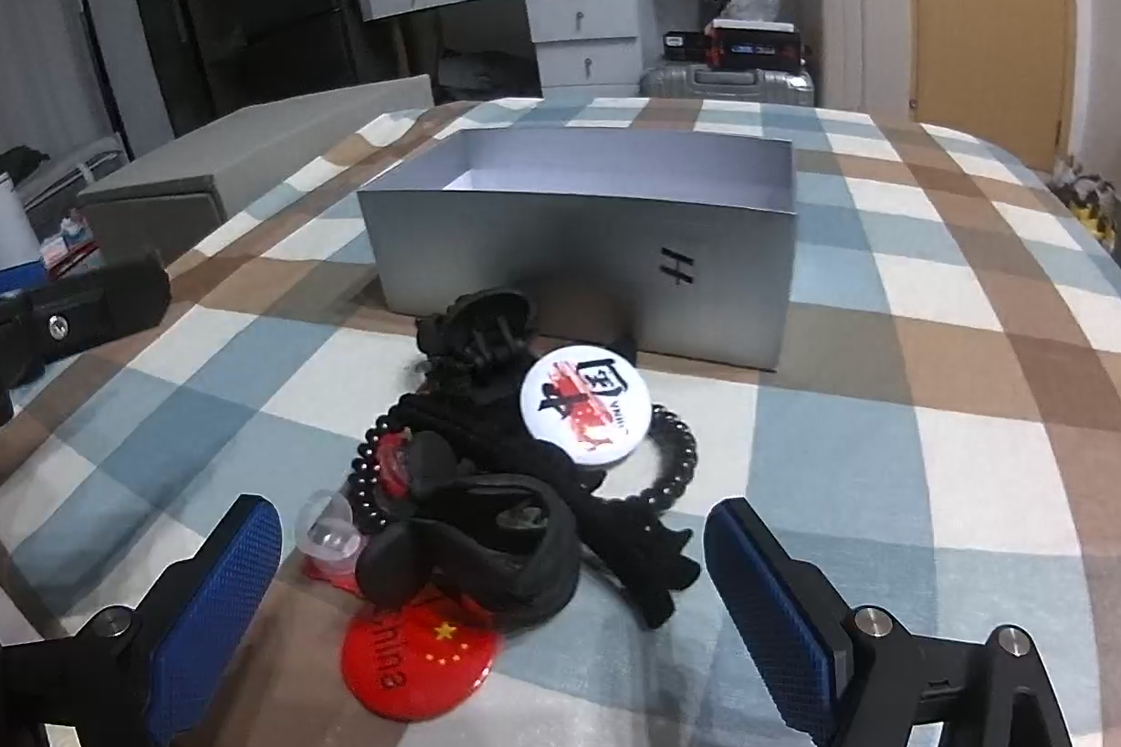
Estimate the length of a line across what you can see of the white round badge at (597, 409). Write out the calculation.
Actual size: about 4.4 cm
Edges: (531, 366), (644, 440)
Size in the image = sqrt((644 - 531)^2 + (440 - 366)^2) = 135 px
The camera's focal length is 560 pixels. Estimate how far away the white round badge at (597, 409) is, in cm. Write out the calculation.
Distance from the camera = focal length * actual size / size in the image = 560 * 4.4 / 135 = 18.3 cm
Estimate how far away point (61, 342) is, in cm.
9.9
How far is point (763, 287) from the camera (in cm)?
18.2
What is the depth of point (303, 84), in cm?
198.0
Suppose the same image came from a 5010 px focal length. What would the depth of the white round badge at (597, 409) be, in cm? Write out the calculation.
Distance from the camera = focal length * actual size / size in the image = 5010 * 4.4 / 135 = 163.3 cm
